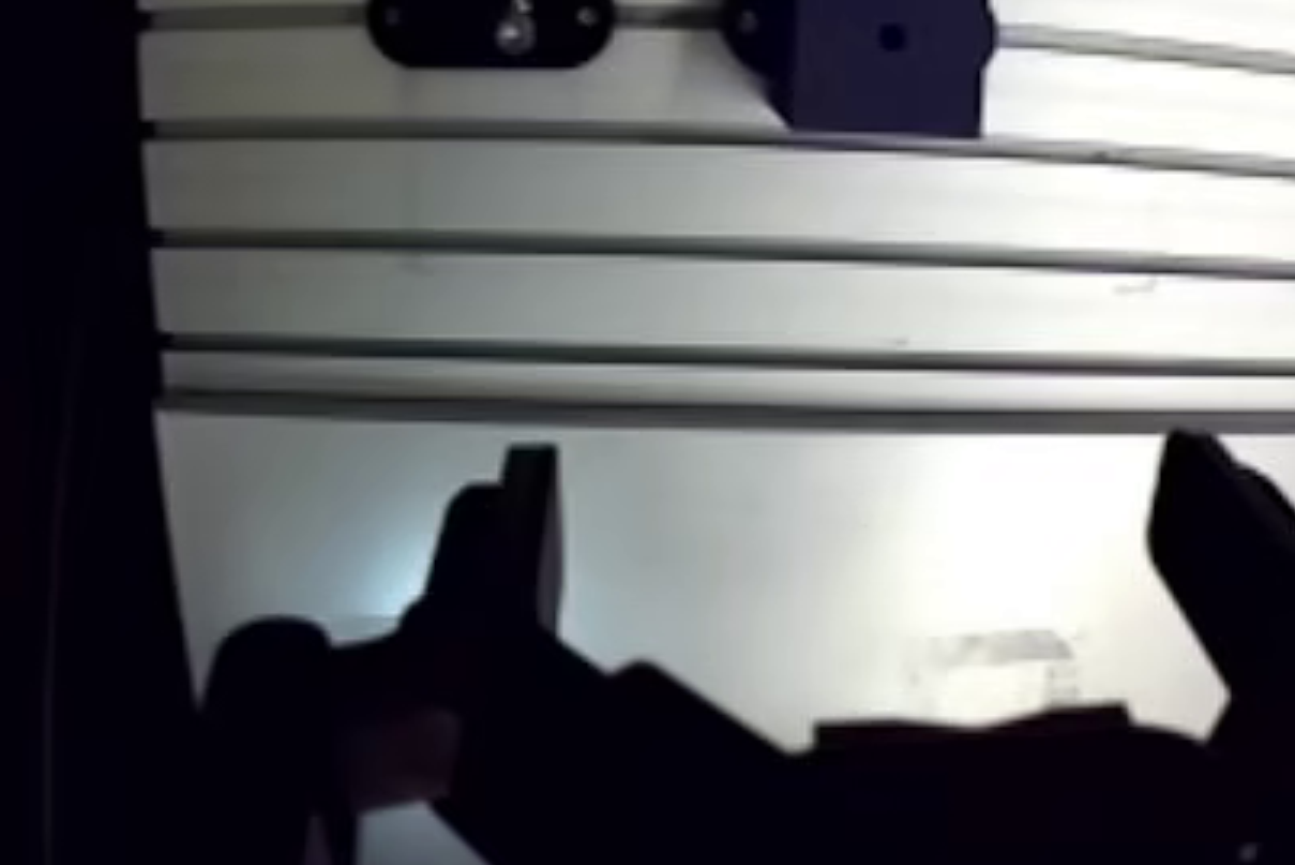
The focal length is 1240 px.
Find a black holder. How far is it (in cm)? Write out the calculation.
Location: (435, 14)
Endpoints: (364, 14), (618, 14)
Apparent span = 618 - 364 = 254 px
Real span ≈ 10.7 cm
Distance = focal length · real span / apparent span = 1240 · 10.7 / 254 = 52.2 cm
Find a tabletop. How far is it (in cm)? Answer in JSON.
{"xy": [898, 258], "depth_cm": 54.7}
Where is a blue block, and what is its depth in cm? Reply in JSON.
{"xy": [849, 62], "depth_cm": 44.9}
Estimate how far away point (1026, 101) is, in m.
0.523
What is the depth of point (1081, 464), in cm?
56.4
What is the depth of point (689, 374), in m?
0.560
